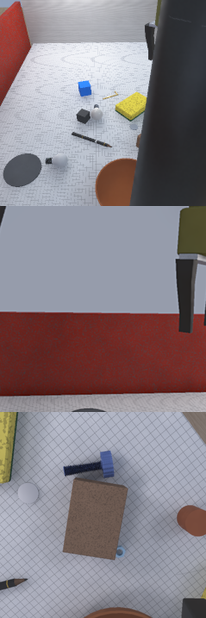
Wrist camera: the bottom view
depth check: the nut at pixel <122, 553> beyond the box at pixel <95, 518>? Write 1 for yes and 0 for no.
1
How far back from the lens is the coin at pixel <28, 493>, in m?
0.340 meters
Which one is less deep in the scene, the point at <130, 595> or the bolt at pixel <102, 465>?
The bolt at pixel <102, 465>
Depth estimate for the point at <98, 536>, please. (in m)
0.309 meters
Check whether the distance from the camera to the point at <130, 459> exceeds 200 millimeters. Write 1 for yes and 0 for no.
1
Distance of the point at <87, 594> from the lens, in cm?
36.7 centimeters
